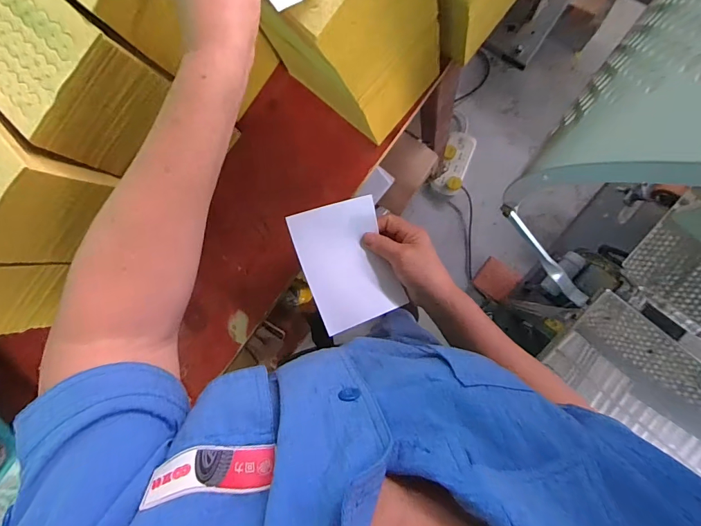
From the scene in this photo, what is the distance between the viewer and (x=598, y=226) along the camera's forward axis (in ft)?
3.516

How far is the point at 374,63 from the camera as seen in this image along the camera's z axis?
371 mm

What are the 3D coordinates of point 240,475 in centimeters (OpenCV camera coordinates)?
(-6.4, 12.3, 22.5)

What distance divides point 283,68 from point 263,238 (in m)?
0.231

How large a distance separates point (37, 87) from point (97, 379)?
0.279 metres

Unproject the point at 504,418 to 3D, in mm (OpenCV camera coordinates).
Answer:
(102, 103, 258)

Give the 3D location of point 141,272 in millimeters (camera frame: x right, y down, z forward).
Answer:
(-149, 7, 278)

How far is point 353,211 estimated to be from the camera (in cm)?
48.3

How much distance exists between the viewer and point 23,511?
21.0 centimetres

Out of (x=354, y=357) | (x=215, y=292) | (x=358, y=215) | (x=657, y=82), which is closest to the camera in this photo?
(x=657, y=82)

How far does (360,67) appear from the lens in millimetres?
362

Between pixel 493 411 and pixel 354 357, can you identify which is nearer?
pixel 493 411

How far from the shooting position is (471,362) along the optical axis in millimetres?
319

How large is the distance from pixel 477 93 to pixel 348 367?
1374 mm

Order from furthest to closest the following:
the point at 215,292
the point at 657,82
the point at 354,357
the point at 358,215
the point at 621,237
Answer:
the point at 621,237
the point at 215,292
the point at 358,215
the point at 354,357
the point at 657,82

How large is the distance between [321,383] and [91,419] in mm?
147

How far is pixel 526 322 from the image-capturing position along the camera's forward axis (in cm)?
105.6

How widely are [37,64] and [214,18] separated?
21.8cm

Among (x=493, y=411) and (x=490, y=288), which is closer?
(x=493, y=411)

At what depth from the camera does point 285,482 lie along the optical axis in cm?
21.2

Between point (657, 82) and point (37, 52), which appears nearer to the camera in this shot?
point (657, 82)

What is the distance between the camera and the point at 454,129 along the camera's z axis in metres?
1.338

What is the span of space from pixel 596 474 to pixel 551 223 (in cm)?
129.1
